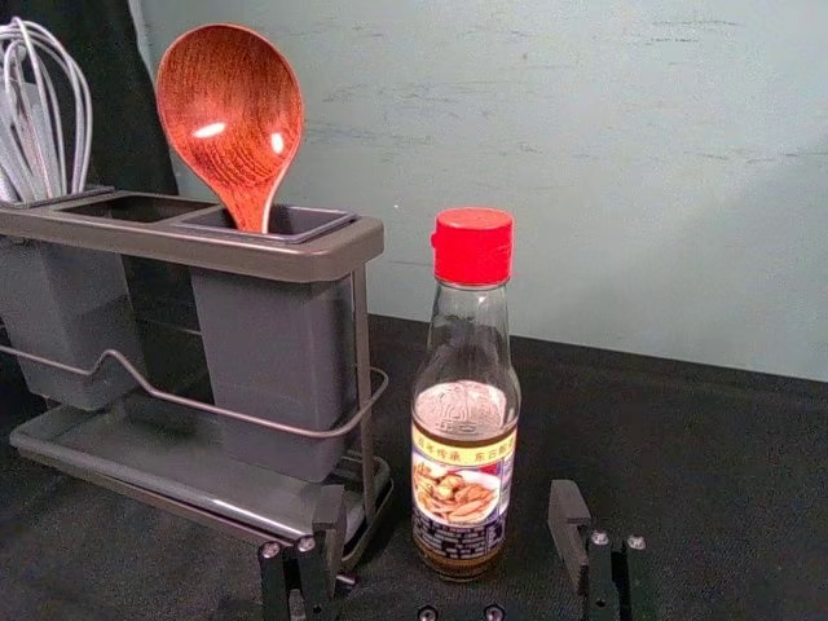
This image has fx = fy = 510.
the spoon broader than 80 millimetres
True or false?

false

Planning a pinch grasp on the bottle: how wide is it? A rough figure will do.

42 millimetres

